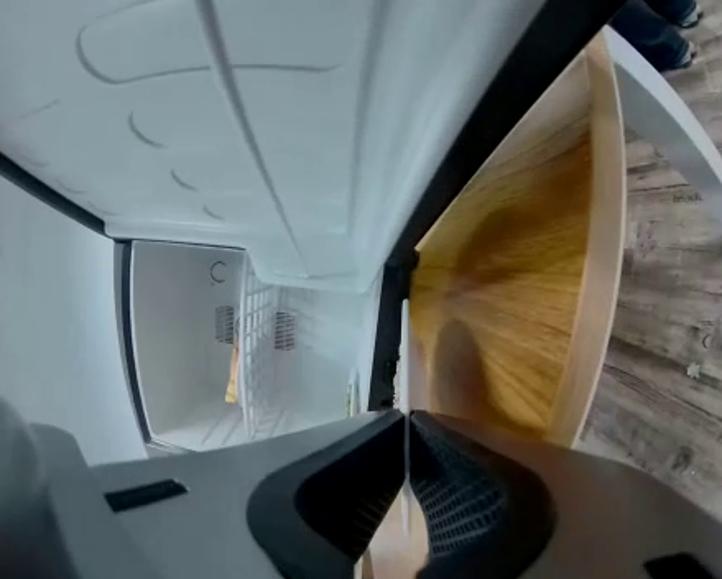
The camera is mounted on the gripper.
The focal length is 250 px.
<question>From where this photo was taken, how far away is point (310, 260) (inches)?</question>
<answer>I'd estimate 10.8 in.</answer>
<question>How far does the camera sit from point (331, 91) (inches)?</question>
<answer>Close to 3.9 in.</answer>
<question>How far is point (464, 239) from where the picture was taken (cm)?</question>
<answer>Roughly 20.9 cm from the viewpoint.</answer>
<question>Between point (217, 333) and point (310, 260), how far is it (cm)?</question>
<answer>Close to 44.0 cm.</answer>
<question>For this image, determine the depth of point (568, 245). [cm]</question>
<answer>I'd say 9.0 cm.</answer>
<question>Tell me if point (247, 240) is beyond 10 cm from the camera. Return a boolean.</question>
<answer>true</answer>
